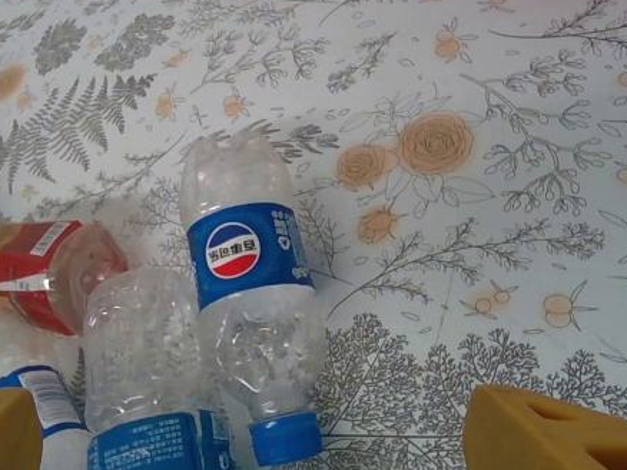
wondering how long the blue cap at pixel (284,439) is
About 1.1 inches.
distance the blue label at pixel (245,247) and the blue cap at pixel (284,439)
My estimate is 3.3 inches.
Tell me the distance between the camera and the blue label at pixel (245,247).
I'd estimate 10.1 inches.
